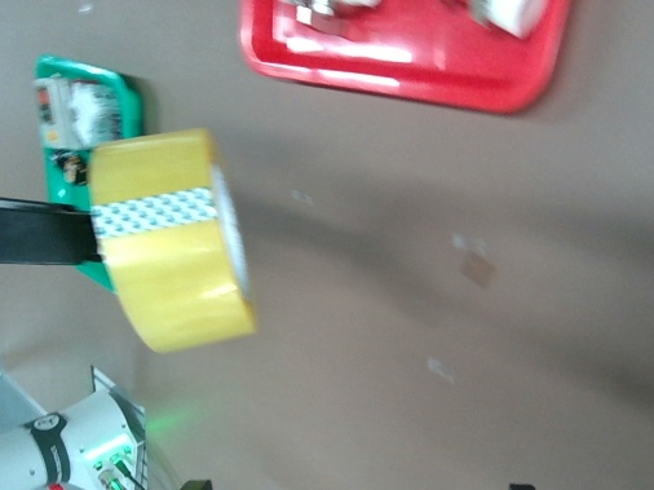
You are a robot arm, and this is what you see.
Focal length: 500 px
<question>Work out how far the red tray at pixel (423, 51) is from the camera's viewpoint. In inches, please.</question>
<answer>Maybe 16.8 in.</answer>
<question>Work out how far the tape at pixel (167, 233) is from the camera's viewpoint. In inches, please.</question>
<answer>Maybe 8.5 in.</answer>
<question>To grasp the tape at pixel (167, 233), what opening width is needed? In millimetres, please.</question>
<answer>57 mm, roughly.</answer>
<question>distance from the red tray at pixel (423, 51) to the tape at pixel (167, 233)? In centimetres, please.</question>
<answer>Roughly 30.8 cm in a straight line.</answer>
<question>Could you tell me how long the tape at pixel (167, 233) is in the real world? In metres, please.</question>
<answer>0.099 m end to end.</answer>
